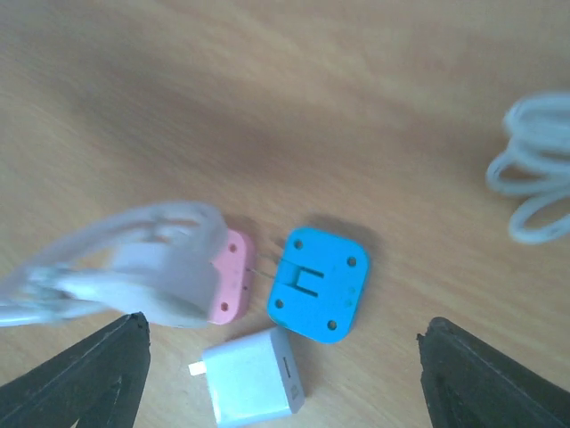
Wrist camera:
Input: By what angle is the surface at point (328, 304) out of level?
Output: 1 degree
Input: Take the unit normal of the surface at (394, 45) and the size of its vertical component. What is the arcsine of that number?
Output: 90 degrees
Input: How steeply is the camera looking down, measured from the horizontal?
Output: 68 degrees
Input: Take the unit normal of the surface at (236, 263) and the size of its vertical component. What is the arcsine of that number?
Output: 89 degrees
